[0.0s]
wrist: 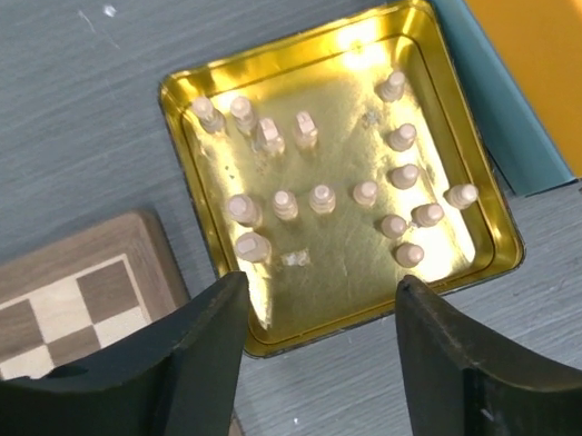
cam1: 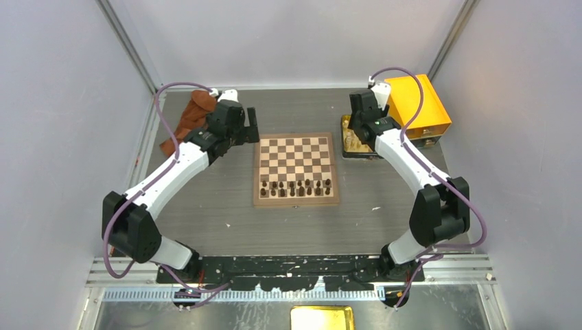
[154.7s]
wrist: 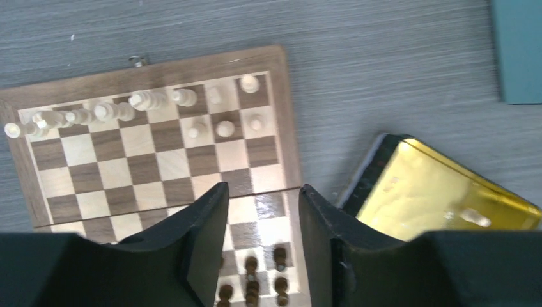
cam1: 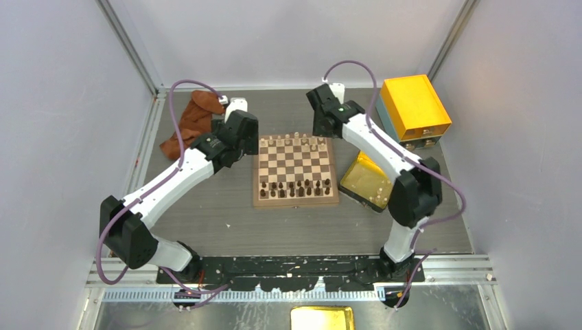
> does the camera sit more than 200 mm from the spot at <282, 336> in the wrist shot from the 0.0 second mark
yes
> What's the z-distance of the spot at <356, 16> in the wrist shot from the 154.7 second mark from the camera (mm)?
285 mm.
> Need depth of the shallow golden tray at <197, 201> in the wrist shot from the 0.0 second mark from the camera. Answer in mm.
Somewhere near 282 mm.
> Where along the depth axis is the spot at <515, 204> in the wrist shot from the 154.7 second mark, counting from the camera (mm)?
Depth: 295 mm.
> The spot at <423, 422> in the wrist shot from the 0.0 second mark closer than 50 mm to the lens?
no
